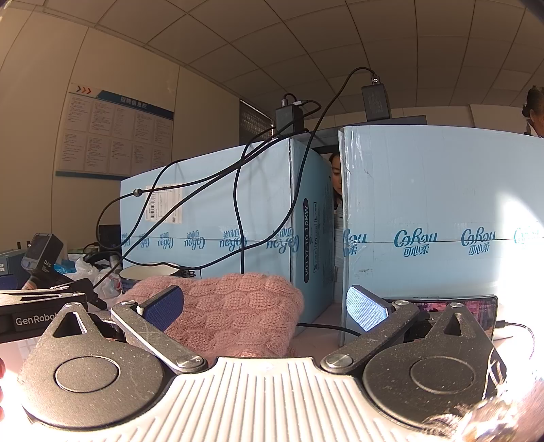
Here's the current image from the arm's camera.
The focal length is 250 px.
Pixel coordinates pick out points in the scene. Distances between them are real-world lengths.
[INFO] direct distance pixel (261, 18)–pixel (426, 47): 168 cm
[INFO] direct distance pixel (349, 27)–pixel (115, 227): 241 cm
[INFO] direct distance pixel (386, 68)–pixel (242, 57): 164 cm
[INFO] nearest pick (pixel (276, 272), pixel (349, 27)): pixel (276, 272)
[INFO] pixel (115, 227) z-depth: 62 cm
[INFO] less depth (pixel (261, 18) vs pixel (386, 68)): pixel (261, 18)
[INFO] pixel (242, 57) depth estimate: 225 cm
[INFO] camera range to pixel (426, 47): 168 cm
